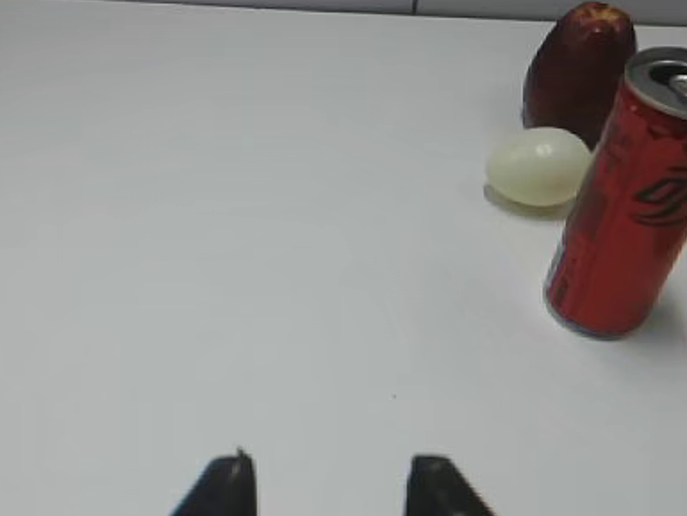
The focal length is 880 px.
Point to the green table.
I'd need a view that shows the green table, and this one doesn't.

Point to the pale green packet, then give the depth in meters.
I can't answer that: there isn't a pale green packet in the photo.

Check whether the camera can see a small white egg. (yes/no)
Yes.

